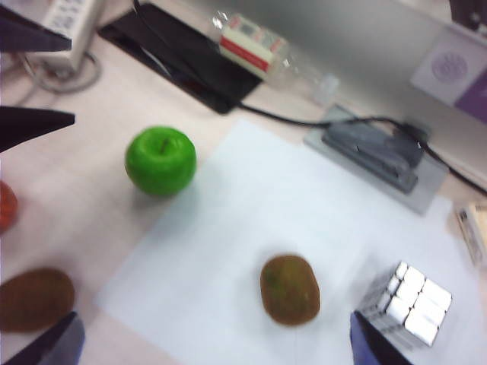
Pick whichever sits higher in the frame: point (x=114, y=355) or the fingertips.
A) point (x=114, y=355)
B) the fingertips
B) the fingertips
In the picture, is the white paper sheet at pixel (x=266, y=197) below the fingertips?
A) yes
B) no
B) no
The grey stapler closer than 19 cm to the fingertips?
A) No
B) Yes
A) No
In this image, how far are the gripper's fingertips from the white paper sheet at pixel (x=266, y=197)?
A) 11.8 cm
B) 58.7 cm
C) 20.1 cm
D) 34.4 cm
D) 34.4 cm
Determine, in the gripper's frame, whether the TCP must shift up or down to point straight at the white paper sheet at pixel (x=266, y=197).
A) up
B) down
B) down
